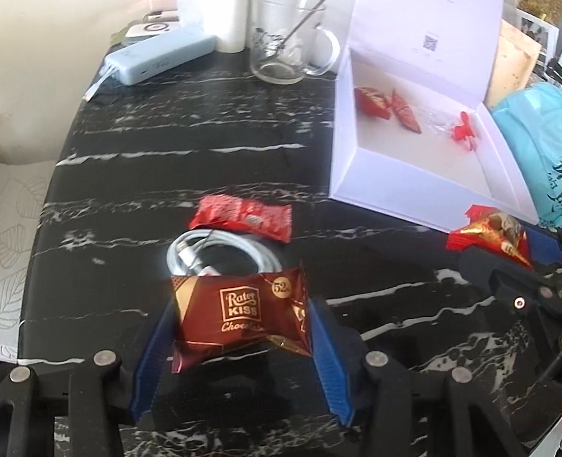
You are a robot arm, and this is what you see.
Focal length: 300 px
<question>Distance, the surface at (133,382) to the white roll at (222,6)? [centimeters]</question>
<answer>The distance of the surface at (133,382) from the white roll at (222,6) is about 43.5 cm.</answer>
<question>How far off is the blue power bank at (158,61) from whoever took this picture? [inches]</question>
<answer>The blue power bank at (158,61) has a depth from the camera of 12.4 in.</answer>
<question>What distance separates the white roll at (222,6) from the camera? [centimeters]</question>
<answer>The estimated depth of the white roll at (222,6) from the camera is 32.7 cm.</answer>
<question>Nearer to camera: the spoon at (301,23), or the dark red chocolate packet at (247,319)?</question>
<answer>For the spoon at (301,23) versus the dark red chocolate packet at (247,319), closer to the camera is the dark red chocolate packet.</answer>
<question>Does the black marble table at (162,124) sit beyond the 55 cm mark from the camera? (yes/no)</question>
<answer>No.</answer>
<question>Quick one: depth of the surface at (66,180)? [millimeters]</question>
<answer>The surface at (66,180) sits 221 mm from the camera.</answer>
